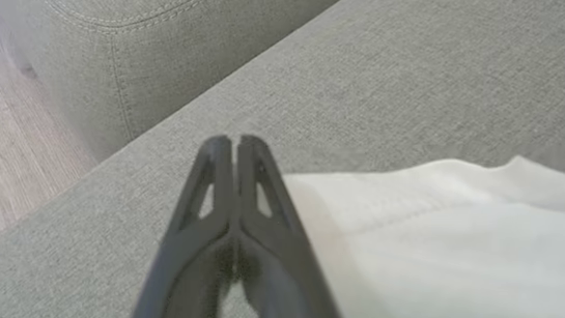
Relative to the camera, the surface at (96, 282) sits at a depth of 8.3 inches.
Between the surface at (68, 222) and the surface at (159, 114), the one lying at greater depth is the surface at (159, 114).
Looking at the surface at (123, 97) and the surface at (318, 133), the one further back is the surface at (123, 97).
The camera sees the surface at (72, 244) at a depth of 9.0 inches.
